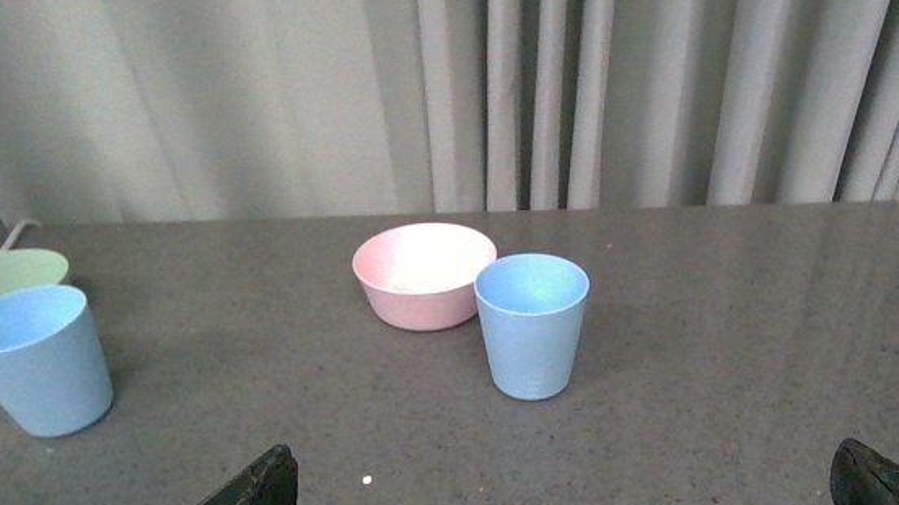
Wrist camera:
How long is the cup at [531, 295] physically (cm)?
10.3
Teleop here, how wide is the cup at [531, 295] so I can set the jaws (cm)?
6.4
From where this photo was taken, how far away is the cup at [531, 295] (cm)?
46.9
